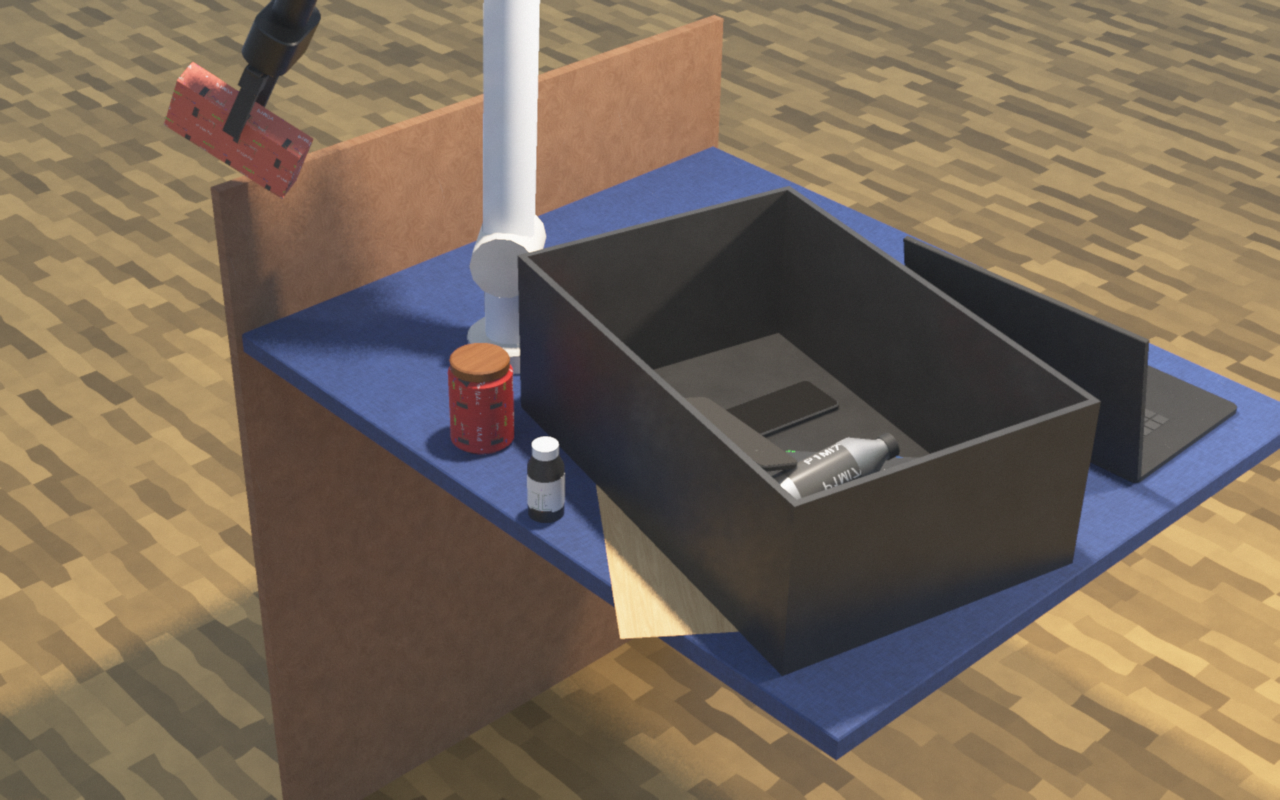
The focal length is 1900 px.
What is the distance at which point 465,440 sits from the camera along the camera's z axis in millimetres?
2324

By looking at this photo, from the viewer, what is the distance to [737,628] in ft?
6.752

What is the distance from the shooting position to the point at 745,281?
2.514 m

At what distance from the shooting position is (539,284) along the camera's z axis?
2.278 m

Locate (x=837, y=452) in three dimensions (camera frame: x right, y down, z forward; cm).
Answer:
(22.6, 6.0, 217.3)

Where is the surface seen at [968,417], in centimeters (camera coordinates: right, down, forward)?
(39.1, 2.1, 225.7)

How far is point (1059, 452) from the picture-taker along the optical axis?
205.7 cm

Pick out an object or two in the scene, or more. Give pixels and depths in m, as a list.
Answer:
- bottle [545,482]: 2.188 m
- jar [481,398]: 2.286 m

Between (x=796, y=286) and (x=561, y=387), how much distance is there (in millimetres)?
397

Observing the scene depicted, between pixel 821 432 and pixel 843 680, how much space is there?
468mm

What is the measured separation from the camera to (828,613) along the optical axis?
1.985 meters

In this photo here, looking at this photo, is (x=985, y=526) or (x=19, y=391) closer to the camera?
(x=985, y=526)

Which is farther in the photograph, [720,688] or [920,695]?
[720,688]

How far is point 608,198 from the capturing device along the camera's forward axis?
2936 mm

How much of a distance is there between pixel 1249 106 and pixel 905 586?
4054mm

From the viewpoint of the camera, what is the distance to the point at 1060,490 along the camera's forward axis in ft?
6.859

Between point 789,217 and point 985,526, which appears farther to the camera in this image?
point 789,217

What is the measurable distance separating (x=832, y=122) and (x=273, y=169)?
3.295m
